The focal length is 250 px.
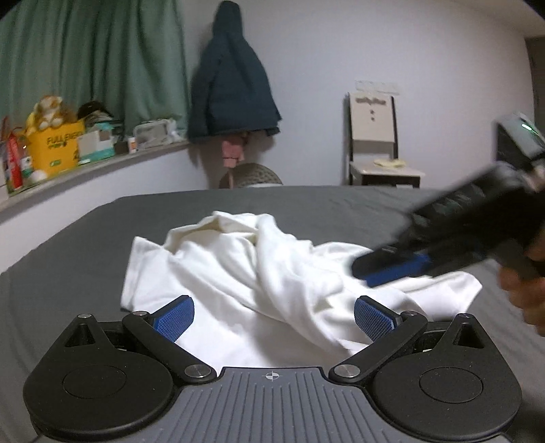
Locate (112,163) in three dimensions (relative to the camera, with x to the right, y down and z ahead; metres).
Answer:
(-0.607, -0.282, 0.819)

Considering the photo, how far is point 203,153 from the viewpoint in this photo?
67.87 inches

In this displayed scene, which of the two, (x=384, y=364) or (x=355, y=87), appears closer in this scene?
(x=384, y=364)

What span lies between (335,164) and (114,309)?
5.972 ft

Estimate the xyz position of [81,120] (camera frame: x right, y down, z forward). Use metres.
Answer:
(-1.066, -0.656, 1.032)

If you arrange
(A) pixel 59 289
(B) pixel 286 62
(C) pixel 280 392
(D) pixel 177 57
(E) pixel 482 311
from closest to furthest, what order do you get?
(C) pixel 280 392 < (E) pixel 482 311 < (A) pixel 59 289 < (D) pixel 177 57 < (B) pixel 286 62

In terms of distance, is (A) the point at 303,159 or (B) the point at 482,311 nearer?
(B) the point at 482,311

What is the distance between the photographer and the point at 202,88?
1.29m

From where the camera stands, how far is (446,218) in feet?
0.42

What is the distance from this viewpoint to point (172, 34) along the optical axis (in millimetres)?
1084

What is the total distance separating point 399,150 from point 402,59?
76.1 cm

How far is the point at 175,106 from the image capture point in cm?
131.2

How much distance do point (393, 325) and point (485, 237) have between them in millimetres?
117

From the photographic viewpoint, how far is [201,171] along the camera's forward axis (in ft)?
5.73

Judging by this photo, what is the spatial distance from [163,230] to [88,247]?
0.633 feet

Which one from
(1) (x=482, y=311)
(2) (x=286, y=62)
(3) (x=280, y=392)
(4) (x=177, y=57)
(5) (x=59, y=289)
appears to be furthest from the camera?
(2) (x=286, y=62)

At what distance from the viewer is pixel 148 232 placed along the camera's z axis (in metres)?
0.54

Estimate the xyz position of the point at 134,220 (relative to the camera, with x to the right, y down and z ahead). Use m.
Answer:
(-0.363, -0.042, 0.612)

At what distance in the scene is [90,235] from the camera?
0.54 m

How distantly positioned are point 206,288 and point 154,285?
0.240 feet

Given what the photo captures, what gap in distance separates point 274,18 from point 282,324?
2.02 meters

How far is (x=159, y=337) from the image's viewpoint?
0.08 m

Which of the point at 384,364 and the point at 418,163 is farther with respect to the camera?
the point at 418,163
